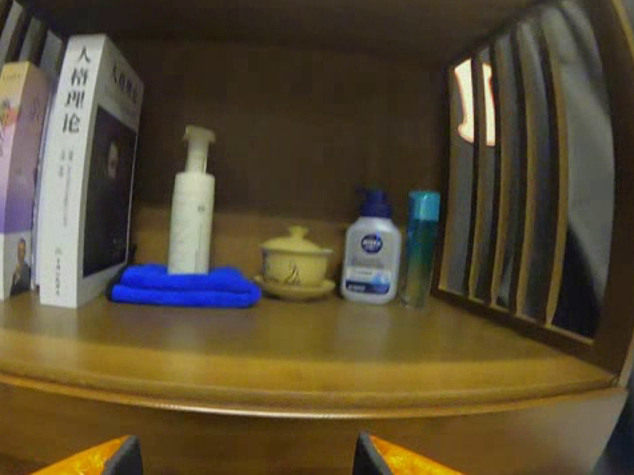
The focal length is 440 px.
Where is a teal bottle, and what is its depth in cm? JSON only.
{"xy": [421, 243], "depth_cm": 44.1}
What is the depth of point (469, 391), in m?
0.21
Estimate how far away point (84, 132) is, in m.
0.32
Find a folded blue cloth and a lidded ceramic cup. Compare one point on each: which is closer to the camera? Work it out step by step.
Folded blue cloth: pixel (184, 284), depth: about 38.4 cm
Lidded ceramic cup: pixel (298, 263), depth: about 43.1 cm
Compare the depths: 38.4 < 43.1
Closer to the camera: folded blue cloth
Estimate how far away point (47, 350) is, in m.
0.23
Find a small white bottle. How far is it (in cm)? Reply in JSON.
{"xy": [370, 251], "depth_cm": 45.3}
